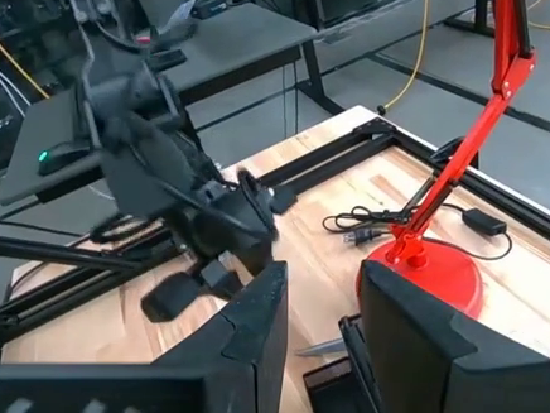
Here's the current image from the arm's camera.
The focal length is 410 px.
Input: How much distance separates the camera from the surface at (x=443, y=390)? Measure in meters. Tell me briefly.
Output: 0.06 m or so.
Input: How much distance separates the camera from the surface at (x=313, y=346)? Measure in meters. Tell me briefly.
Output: 0.48 m or so.
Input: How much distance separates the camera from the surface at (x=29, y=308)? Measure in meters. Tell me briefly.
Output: 0.67 m or so.
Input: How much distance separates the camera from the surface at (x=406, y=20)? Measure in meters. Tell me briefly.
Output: 3.53 m or so.
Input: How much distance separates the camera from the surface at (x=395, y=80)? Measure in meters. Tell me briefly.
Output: 2.79 m or so.
